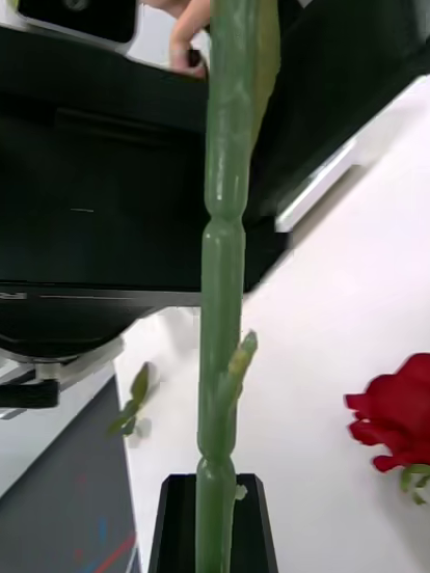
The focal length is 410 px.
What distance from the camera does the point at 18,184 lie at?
8.9 cm

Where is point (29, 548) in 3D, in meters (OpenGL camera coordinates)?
(-0.968, -1.370, -2.093)

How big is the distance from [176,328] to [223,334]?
643mm

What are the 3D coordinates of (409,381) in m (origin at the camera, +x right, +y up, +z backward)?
(0.123, -0.060, -0.260)

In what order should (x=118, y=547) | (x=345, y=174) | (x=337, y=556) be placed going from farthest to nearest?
(x=118, y=547) > (x=345, y=174) > (x=337, y=556)

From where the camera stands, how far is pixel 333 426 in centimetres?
35.6

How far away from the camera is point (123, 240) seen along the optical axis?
0.328 ft

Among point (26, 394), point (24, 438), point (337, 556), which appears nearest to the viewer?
point (26, 394)

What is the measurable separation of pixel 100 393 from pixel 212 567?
279.4 cm

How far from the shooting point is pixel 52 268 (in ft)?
0.305

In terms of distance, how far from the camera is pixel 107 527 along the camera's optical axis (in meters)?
1.751

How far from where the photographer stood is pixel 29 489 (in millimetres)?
2536

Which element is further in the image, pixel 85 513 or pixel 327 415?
pixel 85 513

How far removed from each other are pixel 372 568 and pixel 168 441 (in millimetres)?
294

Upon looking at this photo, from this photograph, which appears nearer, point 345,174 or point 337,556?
point 337,556

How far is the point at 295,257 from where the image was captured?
0.578 metres

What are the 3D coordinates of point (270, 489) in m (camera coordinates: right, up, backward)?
(0.049, -0.179, -0.360)

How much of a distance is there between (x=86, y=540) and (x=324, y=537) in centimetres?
188.6

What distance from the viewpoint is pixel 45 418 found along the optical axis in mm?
2628

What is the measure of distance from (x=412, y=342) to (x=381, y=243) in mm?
149

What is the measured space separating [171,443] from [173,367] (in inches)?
5.48

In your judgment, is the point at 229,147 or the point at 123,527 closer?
the point at 229,147

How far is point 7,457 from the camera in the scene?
263.2cm
